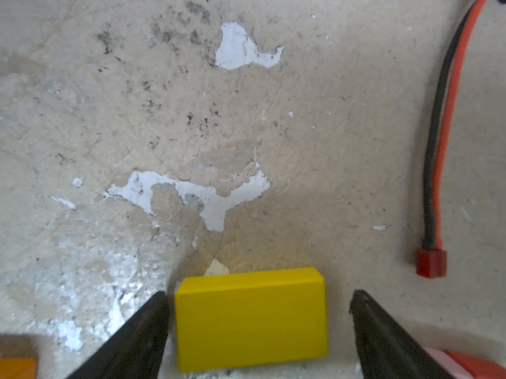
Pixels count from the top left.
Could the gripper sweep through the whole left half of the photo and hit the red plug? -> no
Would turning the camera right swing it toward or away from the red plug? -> toward
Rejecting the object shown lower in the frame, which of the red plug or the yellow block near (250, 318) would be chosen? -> the red plug
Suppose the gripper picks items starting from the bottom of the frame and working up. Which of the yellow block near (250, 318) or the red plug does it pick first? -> the yellow block
